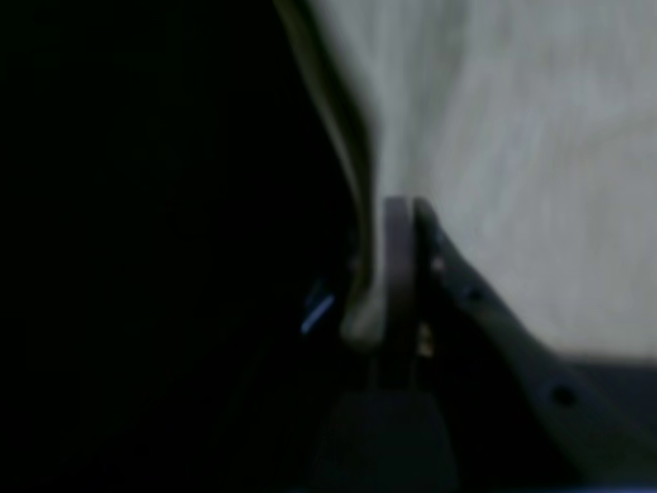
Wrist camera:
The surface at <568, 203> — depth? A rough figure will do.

167 mm

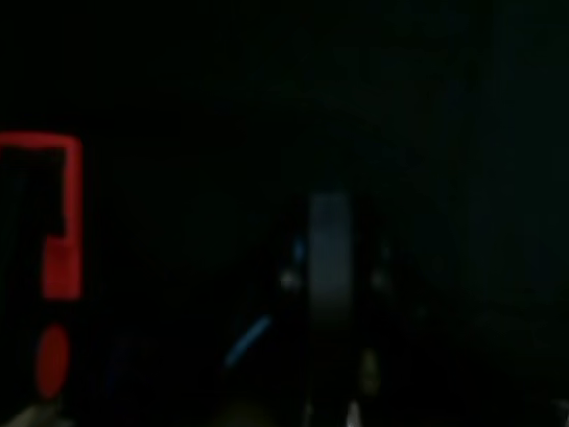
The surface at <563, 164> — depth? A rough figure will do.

193 mm

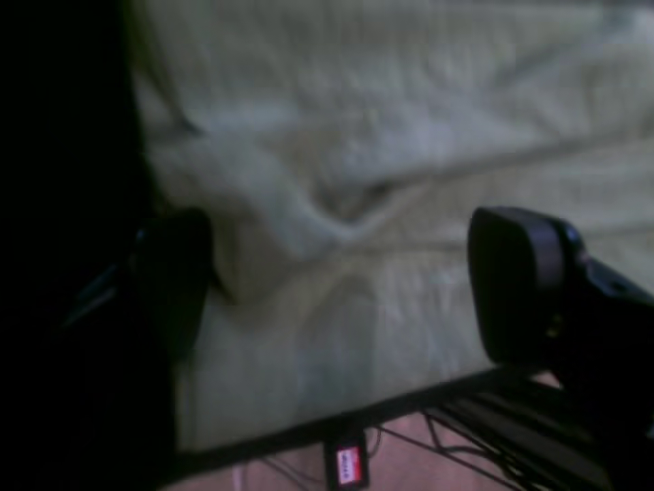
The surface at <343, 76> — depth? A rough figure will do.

162 mm

